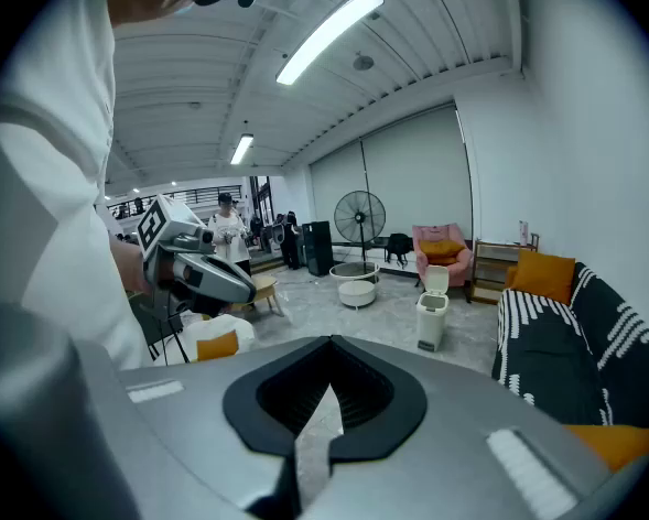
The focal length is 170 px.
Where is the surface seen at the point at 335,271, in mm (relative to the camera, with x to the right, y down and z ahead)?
(136, 144, 2040)

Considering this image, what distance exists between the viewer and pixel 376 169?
2.709m

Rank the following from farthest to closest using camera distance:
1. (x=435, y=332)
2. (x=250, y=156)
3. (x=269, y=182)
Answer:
(x=269, y=182), (x=250, y=156), (x=435, y=332)

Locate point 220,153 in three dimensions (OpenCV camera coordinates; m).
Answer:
(-2.238, -2.238, 2.844)

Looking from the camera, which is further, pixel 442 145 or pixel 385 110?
pixel 385 110

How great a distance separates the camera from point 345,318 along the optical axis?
5.768 ft

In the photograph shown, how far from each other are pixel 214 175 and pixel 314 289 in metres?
3.767

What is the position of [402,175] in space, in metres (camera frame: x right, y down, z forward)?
(1.277, -1.385, 2.362)

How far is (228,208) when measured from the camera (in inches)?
74.61

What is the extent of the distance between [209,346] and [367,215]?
2.473 meters

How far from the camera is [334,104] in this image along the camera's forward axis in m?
2.046

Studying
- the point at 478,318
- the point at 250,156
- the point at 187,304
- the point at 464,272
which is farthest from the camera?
the point at 250,156

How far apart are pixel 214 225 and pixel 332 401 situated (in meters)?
2.164

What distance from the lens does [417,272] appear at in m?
2.397

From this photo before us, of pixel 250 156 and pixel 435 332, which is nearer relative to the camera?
pixel 435 332

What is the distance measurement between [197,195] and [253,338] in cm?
765.9

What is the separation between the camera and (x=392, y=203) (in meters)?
2.648

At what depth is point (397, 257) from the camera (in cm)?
260.1

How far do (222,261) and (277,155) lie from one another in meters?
4.621

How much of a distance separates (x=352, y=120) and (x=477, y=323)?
3.583 metres

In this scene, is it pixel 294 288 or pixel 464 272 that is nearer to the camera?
pixel 464 272

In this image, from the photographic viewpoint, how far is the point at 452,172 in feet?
5.779

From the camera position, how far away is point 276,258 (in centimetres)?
468.1
